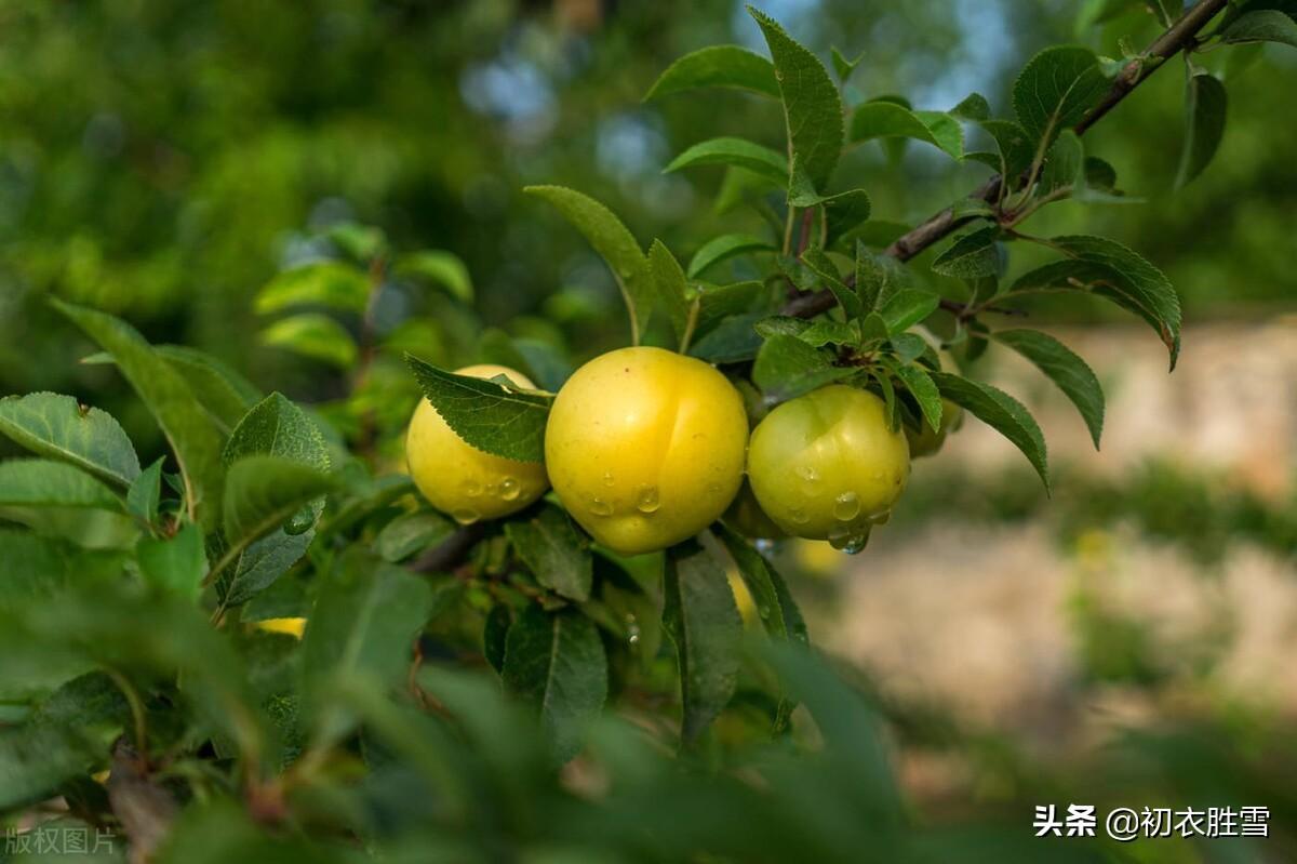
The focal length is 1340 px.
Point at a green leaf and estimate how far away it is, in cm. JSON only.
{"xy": [164, 409], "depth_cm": 21.7}
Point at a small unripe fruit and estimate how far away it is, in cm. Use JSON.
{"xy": [646, 447], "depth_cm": 26.0}
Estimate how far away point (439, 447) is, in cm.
28.9
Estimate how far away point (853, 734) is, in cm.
18.2
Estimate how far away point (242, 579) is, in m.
0.240
